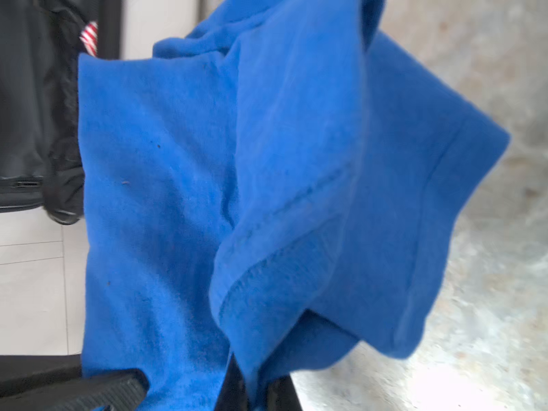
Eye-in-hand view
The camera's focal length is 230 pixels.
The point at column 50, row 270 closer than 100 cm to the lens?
yes
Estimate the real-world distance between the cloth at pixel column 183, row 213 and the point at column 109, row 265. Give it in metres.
~0.046 m
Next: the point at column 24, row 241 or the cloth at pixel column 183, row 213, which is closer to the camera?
The cloth at pixel column 183, row 213, I think.
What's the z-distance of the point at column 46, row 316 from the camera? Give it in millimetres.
That's 496 mm.
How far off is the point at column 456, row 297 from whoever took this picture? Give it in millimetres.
It's 150 mm away.
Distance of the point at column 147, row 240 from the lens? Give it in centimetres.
That's 11.6 cm.
